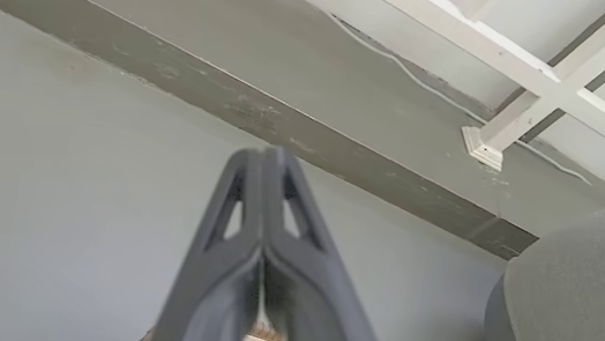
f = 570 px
(1) How far away does the spot at (443, 28) sit from the point where this was shot?
Solution: ~82 cm
(2) Is the spot at (390, 212) or the spot at (47, 229) the nearer one?
Solution: the spot at (47, 229)
(3) Which sits in front relative to the camera, the spot at (461, 258) or the spot at (551, 180)?
Solution: the spot at (461, 258)
(4) In the actual world, the spot at (551, 180) is how far from the spot at (535, 207)?
Solution: ~13 cm
(5) Work out how far the spot at (535, 207) is from the camera's viewpoint.
Solution: ~100 cm
(6) Estimate the distance between the camera and the spot at (221, 24).
Solution: ~79 cm
